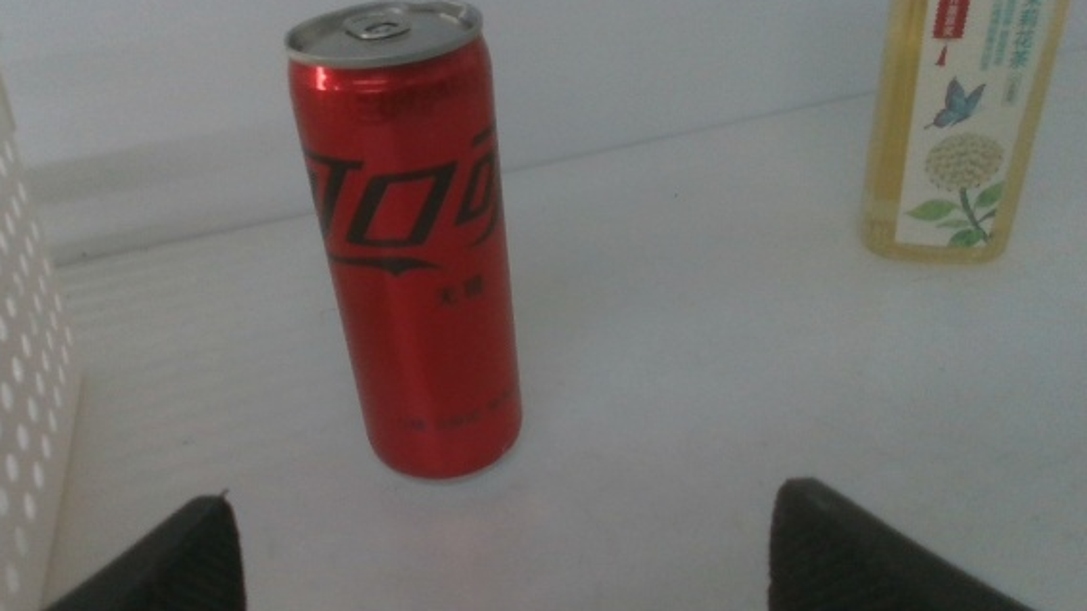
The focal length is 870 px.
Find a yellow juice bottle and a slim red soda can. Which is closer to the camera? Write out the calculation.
Yellow juice bottle: pixel (969, 119), depth: about 34.7 cm
Slim red soda can: pixel (413, 236), depth: about 23.2 cm
Depths: 23.2 < 34.7
Closer: slim red soda can
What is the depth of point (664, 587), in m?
0.26
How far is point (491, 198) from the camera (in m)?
0.24
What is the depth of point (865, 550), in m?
0.09
